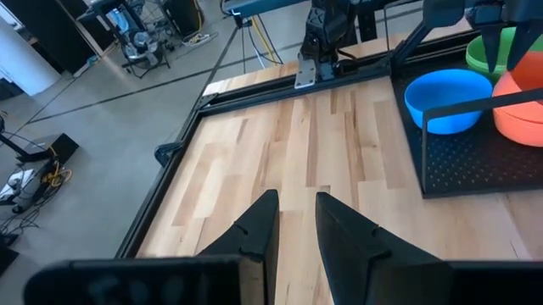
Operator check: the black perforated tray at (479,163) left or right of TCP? right
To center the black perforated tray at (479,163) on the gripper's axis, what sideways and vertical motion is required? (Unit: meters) right 0.285 m, then down 0.090 m
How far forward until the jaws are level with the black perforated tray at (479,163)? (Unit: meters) about 0.268 m
